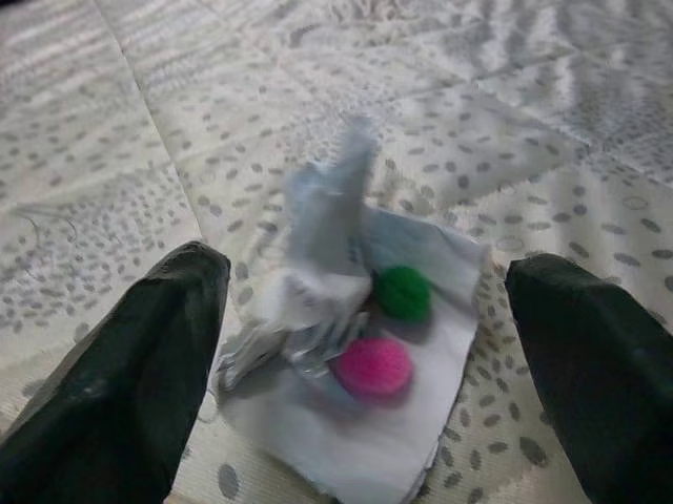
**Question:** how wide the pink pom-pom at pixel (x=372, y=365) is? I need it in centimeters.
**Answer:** 2.1 centimeters

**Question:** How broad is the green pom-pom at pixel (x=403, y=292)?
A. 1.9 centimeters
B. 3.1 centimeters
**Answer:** A.

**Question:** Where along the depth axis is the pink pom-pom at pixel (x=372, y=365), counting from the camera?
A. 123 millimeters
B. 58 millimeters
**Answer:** A.

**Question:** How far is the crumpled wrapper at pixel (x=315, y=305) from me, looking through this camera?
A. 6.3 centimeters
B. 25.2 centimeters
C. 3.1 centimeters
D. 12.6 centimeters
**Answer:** D.

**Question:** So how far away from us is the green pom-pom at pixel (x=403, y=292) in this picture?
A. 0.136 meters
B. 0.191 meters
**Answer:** A.

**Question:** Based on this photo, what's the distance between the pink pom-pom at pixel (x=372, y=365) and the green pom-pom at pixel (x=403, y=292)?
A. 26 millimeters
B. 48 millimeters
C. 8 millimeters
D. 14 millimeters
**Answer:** A.

